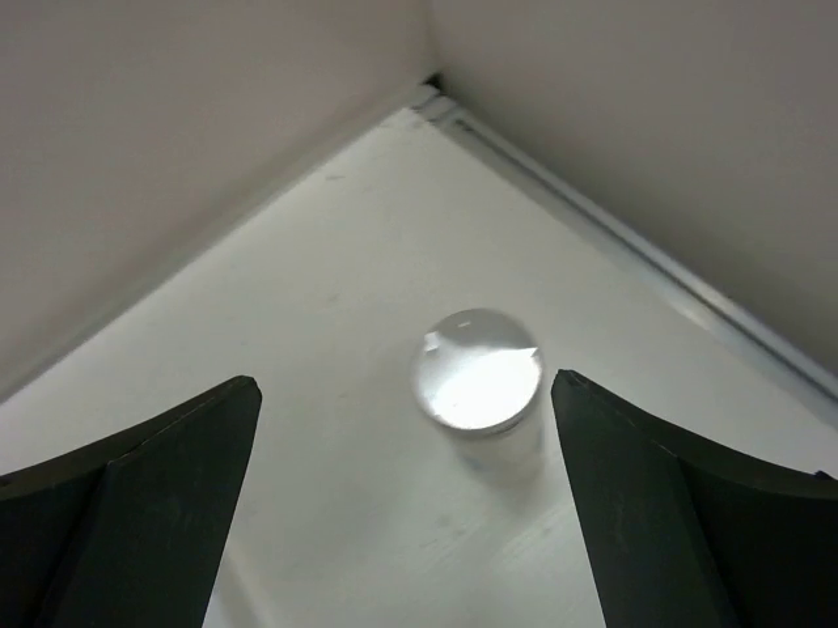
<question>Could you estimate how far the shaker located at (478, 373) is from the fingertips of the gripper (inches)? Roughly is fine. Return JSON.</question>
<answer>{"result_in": 3}</answer>
